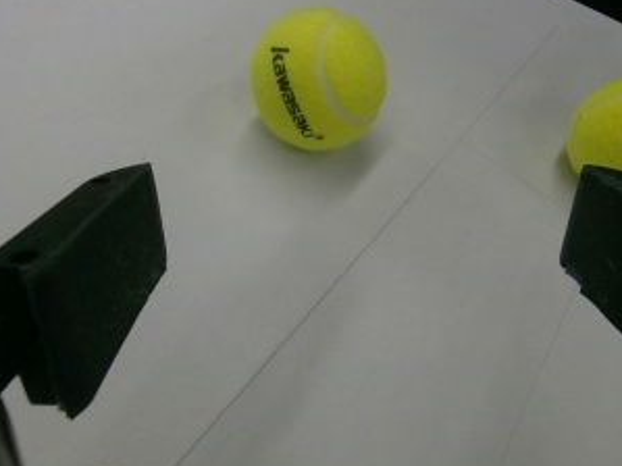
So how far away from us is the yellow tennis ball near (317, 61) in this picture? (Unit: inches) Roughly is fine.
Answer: In this image, the depth of the yellow tennis ball near (317, 61) is roughly 7 in.
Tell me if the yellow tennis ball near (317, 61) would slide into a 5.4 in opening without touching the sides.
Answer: Yes.
